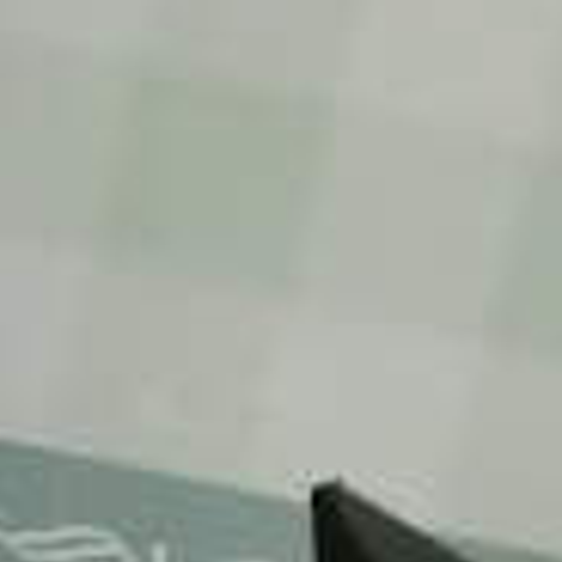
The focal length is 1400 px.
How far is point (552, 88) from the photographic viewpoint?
27.7 cm

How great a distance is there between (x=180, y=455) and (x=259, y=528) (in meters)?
0.022

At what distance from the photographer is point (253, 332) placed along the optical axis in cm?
27.7

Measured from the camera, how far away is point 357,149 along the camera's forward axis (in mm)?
274

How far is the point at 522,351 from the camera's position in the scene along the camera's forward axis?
28.4 cm

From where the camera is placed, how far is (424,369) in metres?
0.282

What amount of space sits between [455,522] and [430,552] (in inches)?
4.62

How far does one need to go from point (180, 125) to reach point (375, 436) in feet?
0.239

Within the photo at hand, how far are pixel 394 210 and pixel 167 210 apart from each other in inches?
1.72

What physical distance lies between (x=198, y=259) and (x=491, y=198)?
0.058m

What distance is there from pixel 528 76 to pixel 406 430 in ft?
0.239

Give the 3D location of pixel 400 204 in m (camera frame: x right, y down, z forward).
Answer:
(0.023, -0.015, 0.276)

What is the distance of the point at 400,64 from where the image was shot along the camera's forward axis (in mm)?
272

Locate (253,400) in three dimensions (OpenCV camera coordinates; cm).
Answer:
(-0.6, 2.4, 27.9)

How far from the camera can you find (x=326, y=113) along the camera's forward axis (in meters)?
0.272

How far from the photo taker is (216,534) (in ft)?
0.928

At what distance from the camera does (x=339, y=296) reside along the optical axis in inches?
10.93

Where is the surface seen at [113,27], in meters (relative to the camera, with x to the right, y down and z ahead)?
(-0.032, -0.048, 0.264)
